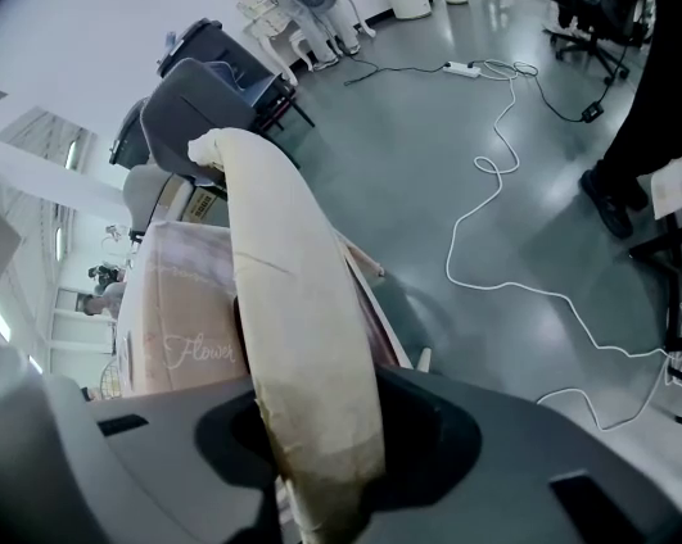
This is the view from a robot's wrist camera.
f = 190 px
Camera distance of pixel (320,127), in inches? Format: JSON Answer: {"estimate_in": 43.6}
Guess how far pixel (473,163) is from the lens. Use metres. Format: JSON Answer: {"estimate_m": 0.651}
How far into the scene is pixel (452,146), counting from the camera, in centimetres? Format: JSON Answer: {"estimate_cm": 70.0}
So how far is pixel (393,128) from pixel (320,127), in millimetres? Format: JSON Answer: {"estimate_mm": 527}
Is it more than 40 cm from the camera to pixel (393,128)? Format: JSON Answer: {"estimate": true}
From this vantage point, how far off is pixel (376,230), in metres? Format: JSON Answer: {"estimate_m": 0.793}
